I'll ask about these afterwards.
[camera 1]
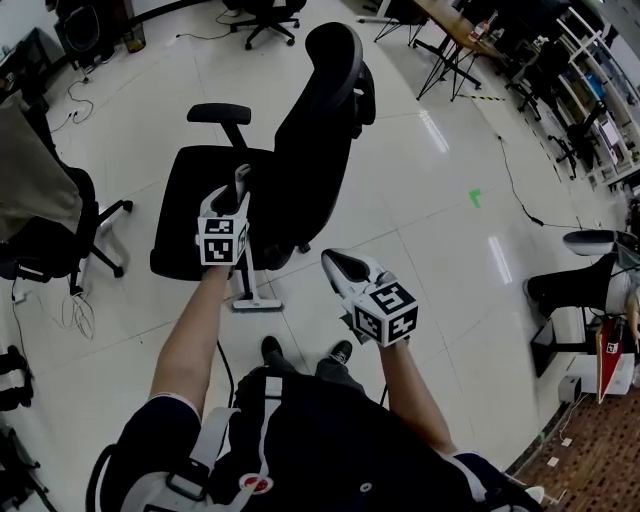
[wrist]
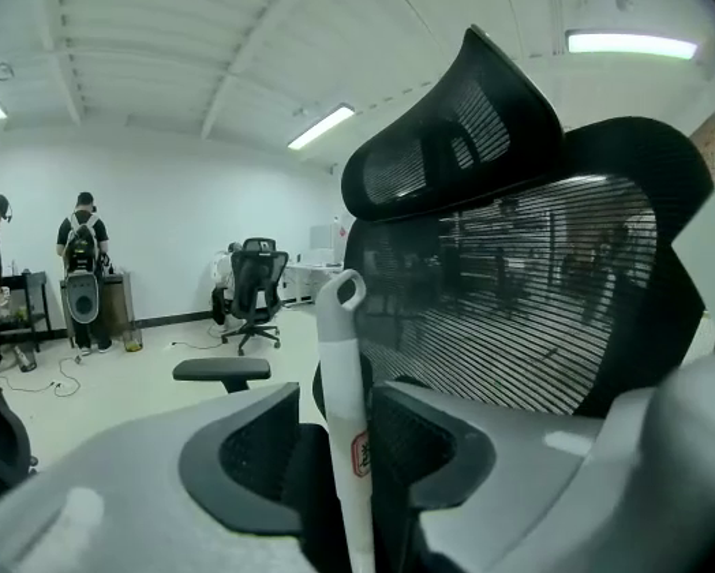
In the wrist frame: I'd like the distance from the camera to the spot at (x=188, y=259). 2.18 m.
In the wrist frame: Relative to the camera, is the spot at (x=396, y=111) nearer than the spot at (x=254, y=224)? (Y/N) Y.
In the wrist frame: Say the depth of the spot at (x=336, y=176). 4.06 m.
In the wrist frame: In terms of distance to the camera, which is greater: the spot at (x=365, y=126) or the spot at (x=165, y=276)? The spot at (x=365, y=126).
